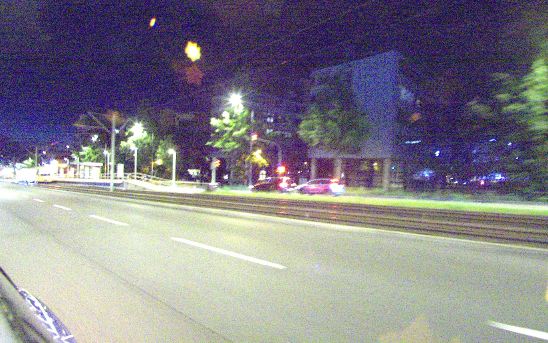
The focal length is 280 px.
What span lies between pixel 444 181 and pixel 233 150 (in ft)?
115

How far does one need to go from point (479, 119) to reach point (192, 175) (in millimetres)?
61553

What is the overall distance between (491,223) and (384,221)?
3169 millimetres

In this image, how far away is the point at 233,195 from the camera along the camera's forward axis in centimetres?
2028

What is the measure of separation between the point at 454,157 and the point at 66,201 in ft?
146

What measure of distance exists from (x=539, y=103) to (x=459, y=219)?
13.7 m

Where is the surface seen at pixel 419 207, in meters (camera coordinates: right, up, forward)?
(6.43, -1.57, 12.25)

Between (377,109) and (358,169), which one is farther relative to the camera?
(358,169)

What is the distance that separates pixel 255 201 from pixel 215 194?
276 inches

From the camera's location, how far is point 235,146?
1426 inches

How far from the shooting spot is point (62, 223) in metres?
8.61

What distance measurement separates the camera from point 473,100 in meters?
21.3

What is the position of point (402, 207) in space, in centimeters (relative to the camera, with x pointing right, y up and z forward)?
(590, -158, 1270)

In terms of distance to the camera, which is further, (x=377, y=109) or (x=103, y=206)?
(x=377, y=109)

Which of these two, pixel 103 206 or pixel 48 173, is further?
pixel 48 173

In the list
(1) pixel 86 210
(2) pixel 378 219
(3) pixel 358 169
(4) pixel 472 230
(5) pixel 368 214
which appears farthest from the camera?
(3) pixel 358 169

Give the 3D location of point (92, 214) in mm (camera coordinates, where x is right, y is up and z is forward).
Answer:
(-6710, -1604, 10757)

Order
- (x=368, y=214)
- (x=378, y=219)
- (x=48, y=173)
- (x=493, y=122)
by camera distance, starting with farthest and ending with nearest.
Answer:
(x=48, y=173) > (x=493, y=122) > (x=368, y=214) > (x=378, y=219)

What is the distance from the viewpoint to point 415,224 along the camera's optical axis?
8357 mm

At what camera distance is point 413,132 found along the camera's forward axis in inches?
1723

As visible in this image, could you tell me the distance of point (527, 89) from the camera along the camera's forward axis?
18.2 meters

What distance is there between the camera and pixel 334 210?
39.3 ft

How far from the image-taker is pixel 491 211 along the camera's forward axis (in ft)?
35.3
